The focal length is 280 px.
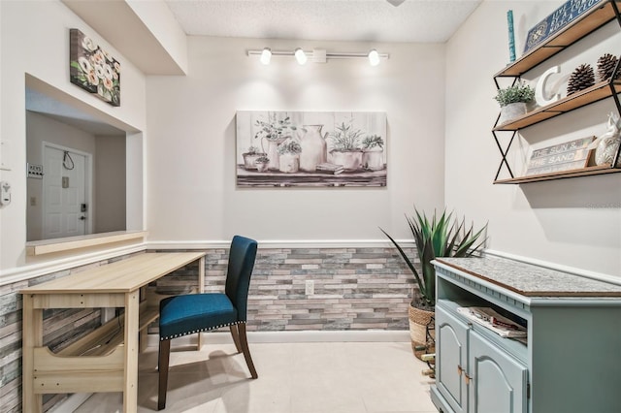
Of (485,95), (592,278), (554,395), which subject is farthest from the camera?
(485,95)

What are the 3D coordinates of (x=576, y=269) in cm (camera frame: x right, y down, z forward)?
(125, 29, 133)

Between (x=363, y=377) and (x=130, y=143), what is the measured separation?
2600mm

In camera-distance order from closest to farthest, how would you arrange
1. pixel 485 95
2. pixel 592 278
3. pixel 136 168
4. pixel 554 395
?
pixel 554 395 → pixel 592 278 → pixel 485 95 → pixel 136 168

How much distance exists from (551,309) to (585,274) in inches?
19.6

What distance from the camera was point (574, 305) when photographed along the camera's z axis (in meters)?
0.99

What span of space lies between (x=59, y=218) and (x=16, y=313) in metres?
2.84

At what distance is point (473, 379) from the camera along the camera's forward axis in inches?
51.2

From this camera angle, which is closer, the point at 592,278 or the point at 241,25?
the point at 592,278

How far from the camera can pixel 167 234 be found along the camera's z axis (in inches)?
96.3

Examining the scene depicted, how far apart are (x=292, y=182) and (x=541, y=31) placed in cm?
182

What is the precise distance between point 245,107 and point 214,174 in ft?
2.13

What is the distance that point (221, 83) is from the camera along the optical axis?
8.05 ft

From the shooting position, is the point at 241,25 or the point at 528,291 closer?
the point at 528,291

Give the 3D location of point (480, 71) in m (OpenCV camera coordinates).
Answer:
(1.24, -0.99, 2.06)

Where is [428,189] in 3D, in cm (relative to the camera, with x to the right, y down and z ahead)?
(106, -15, 255)

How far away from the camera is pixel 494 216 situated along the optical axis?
1917 mm

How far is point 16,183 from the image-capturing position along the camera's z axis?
1.29 m

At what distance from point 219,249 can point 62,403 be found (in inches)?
50.7

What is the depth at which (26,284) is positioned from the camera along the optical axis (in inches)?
53.9

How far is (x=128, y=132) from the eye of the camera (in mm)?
2395

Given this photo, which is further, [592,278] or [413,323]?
[413,323]

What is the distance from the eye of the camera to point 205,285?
2457 mm
